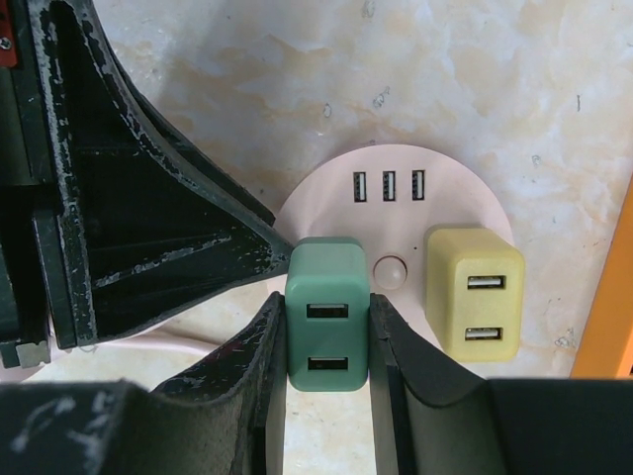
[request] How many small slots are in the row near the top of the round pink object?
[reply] Three slots.
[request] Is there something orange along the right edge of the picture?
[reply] Yes, there is.
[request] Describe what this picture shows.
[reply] Black gripper fingers are at a green block with two USB-style slots, next to a similar yellow block on a round pale pink base, all on a marbled surface.
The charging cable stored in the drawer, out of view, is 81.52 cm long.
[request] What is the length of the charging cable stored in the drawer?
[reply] 81.52 cm
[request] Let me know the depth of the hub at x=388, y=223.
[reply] ~0.177 m
